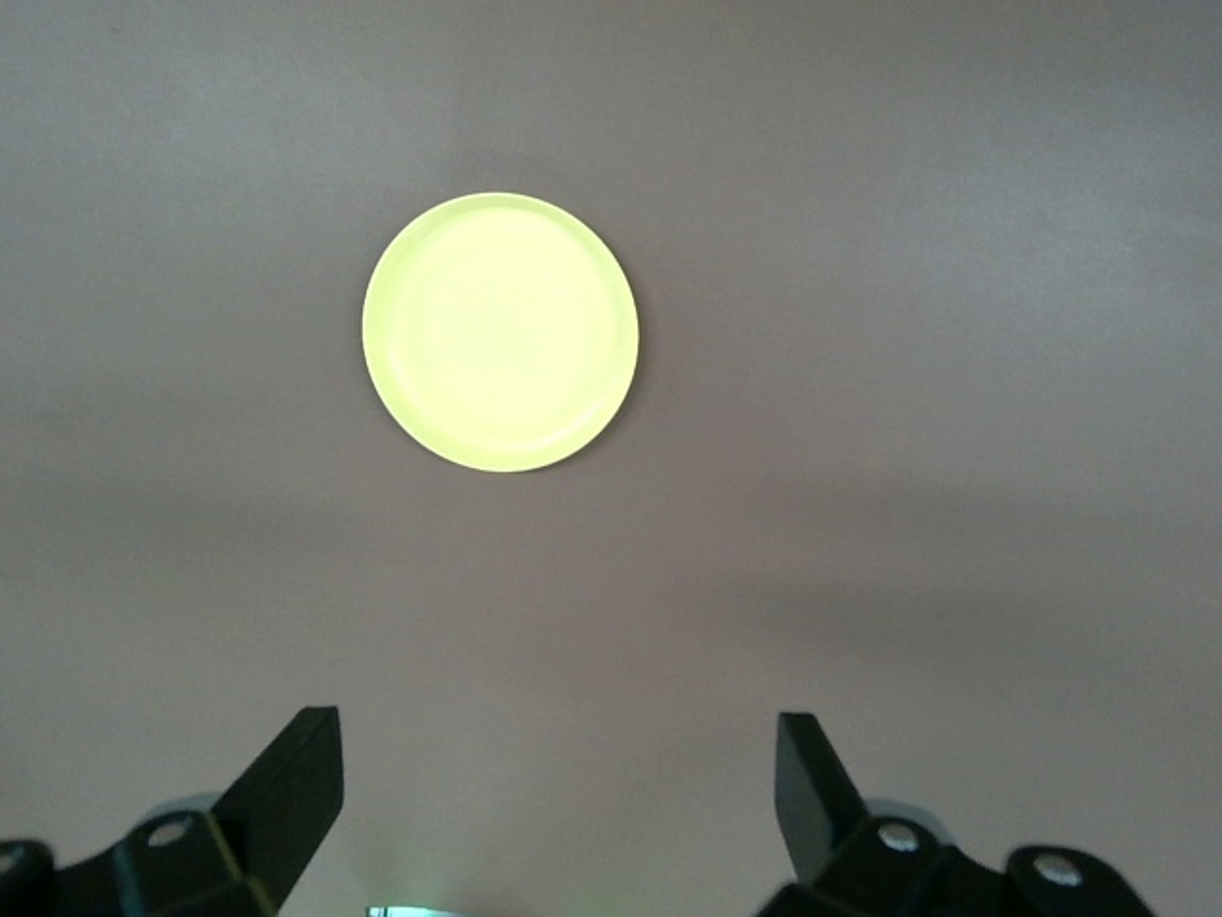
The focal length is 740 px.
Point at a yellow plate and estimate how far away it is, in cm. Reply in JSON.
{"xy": [499, 333], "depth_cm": 51.0}
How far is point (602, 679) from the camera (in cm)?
57.1
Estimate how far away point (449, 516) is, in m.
0.544
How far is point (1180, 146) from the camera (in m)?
0.479
